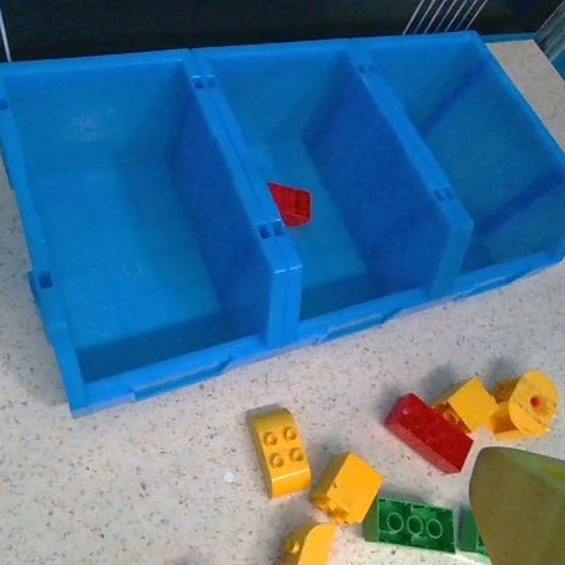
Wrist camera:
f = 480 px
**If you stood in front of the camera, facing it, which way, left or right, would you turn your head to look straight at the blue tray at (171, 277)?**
right

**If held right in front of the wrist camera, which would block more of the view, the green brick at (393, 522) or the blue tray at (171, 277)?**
the blue tray

